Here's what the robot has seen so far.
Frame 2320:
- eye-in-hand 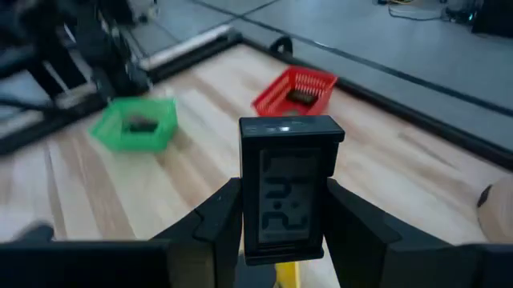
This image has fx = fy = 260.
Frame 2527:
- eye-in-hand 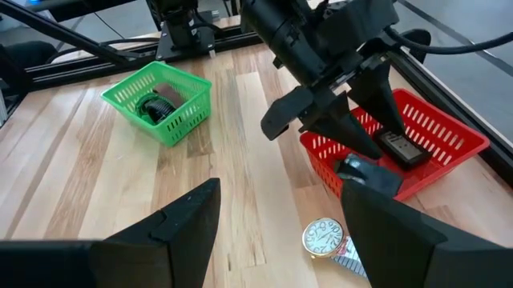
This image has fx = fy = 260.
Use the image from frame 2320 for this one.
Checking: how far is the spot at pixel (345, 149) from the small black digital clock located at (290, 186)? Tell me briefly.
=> Roughly 0.392 metres in a straight line.
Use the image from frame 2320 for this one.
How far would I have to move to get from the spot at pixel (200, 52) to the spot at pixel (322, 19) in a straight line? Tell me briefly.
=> Roughly 2.623 metres.
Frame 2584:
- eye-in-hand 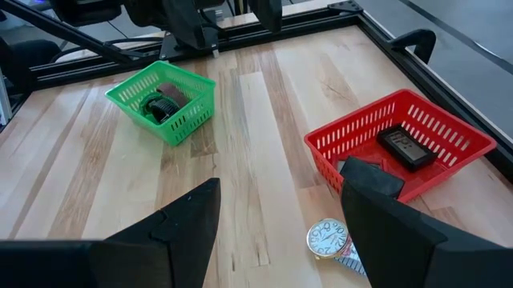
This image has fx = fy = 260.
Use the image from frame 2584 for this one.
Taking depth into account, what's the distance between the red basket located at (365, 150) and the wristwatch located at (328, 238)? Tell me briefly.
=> Estimated: 0.140 metres.
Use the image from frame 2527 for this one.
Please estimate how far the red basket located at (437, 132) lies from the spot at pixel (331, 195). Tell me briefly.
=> Somewhere around 0.140 metres.
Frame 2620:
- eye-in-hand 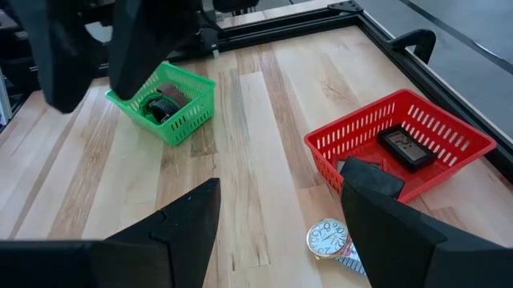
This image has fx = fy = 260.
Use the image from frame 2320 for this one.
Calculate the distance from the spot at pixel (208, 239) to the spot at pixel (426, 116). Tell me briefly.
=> Close to 0.521 metres.
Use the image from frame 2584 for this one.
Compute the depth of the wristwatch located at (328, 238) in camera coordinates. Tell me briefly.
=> About 0.246 metres.
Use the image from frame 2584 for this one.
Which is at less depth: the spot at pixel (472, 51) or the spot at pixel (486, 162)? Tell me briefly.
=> The spot at pixel (486, 162) sits closer.
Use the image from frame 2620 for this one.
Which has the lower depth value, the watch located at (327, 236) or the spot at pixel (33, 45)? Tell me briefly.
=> Closer: the spot at pixel (33, 45)
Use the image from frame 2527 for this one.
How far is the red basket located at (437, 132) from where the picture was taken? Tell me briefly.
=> It's about 0.294 metres away.
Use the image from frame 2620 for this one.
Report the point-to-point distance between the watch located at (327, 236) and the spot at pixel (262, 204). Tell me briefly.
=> About 0.087 metres apart.
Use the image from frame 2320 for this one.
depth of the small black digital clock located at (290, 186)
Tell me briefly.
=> Roughly 0.095 metres from the viewpoint.
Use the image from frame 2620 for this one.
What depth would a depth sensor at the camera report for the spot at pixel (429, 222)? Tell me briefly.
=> The camera is 0.068 metres from the spot at pixel (429, 222).
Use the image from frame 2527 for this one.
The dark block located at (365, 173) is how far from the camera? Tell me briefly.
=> Somewhere near 0.278 metres.
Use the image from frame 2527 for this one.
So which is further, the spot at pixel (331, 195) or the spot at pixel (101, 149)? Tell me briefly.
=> The spot at pixel (101, 149).
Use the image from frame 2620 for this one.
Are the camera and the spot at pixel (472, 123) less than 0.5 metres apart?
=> Yes.
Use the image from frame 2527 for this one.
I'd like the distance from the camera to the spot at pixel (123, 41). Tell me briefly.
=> Its depth is about 0.667 metres.
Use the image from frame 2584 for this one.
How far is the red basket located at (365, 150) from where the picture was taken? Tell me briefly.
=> Close to 0.334 metres.
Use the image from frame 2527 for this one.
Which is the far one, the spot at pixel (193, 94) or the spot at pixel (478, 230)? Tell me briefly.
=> The spot at pixel (193, 94) is further.
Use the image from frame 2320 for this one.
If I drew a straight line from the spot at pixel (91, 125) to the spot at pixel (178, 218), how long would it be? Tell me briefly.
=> ~0.385 metres
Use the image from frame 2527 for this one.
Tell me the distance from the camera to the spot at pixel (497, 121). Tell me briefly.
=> Roughly 1.445 metres from the viewpoint.
